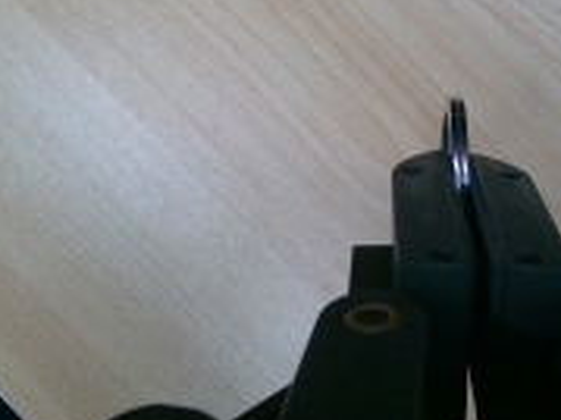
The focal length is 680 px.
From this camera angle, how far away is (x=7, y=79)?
221 millimetres

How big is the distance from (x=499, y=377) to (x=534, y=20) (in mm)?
131

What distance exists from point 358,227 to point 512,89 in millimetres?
58

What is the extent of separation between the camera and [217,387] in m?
0.207

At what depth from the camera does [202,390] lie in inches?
8.21

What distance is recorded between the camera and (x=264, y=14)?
199 mm

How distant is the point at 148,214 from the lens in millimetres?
211

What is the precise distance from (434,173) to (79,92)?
138 millimetres

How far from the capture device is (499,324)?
77 millimetres

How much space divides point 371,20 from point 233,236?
7.4 cm

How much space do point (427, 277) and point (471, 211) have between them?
2.0 centimetres

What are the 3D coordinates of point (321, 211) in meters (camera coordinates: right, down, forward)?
(0.012, 0.000, 0.197)

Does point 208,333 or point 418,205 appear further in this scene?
point 208,333

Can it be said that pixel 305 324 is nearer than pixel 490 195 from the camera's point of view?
No

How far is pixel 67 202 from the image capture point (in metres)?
0.217

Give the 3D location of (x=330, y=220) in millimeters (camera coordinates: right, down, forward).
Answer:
(15, 3, 196)

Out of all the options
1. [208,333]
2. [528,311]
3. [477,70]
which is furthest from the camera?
[208,333]

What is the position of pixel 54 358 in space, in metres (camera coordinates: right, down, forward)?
(-0.066, 0.044, 0.220)

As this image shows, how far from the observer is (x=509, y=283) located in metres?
0.075

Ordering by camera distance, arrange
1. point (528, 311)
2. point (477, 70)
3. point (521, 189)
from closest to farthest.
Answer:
point (528, 311) → point (521, 189) → point (477, 70)

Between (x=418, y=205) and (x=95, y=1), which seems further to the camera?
(x=95, y=1)

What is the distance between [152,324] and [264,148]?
6.2cm

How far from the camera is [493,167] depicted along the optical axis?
109 millimetres
